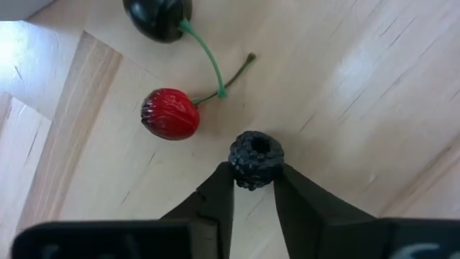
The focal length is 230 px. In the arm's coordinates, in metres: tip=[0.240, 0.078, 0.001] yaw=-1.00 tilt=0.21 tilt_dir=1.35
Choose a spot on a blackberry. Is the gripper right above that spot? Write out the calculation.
Blackberry: pixel (256, 157)
Going straight down, the gripper lands at: (253, 172)
Error right in the image ≈ 0.002 m
Error up in the image ≈ 0.011 m
Image right, in the arm's axes = (cos(yaw), sin(yaw)) = (cos(-1.00), sin(-1.00)) = (0.540, -0.841)
Image up, in the arm's axes = (-sin(yaw), cos(yaw)) = (0.841, 0.540)
Move = error right * image right + error up * image up = 0.002 * (0.540, -0.841) + 0.011 * (0.841, 0.540) = (0.010, 0.004) m
New position = tip + move = (0.240, 0.078) + (0.010, 0.004) = (0.250, 0.082) m
Distance to move = sqrt(0.010^2 + 0.004^2) = 0.011 m
Lined up (within 0.02 m)? 0.011 < 0.02, so yes
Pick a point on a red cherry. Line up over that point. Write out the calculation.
Red cherry: pixel (169, 115)
Going straight down, the gripper lands at: (253, 172)
Error right in the image ≈ -0.036 m
Error up in the image ≈ 0.028 m
Image right, in the arm's axes = (cos(yaw), sin(yaw)) = (cos(-1.00), sin(-1.00)) = (0.540, -0.841)
Image up, in the arm's axes = (-sin(yaw), cos(yaw)) = (0.841, 0.540)
Move = error right * image right + error up * image up = -0.036 * (0.540, -0.841) + 0.028 * (0.841, 0.540) = (0.004, 0.045) m
New position = tip + move = (0.240, 0.078) + (0.004, 0.045) = (0.244, 0.123) m
Distance to move = sqrt(0.004^2 + 0.045^2) = 0.045 m
Already lined up (within 0.02 m)? 0.045 >= 0.02, so no
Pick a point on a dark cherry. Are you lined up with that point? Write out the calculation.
Dark cherry: pixel (157, 15)
Going straight down, the gripper lands at: (253, 172)
Error right in the image ≈ -0.037 m
Error up in the image ≈ 0.066 m
Image right, in the arm's axes = (cos(yaw), sin(yaw)) = (cos(-1.00), sin(-1.00)) = (0.540, -0.841)
Image up, in the arm's axes = (-sin(yaw), cos(yaw)) = (0.841, 0.540)
Move = error right * image right + error up * image up = -0.037 * (0.540, -0.841) + 0.066 * (0.841, 0.540) = (0.036, 0.067) m
New position = tip + move = (0.240, 0.078) + (0.036, 0.067) = (0.276, 0.145) m
Distance to move = sqrt(0.036^2 + 0.067^2) = 0.076 m
Lined up (within 0.02 m)? 0.076 >= 0.02, so no
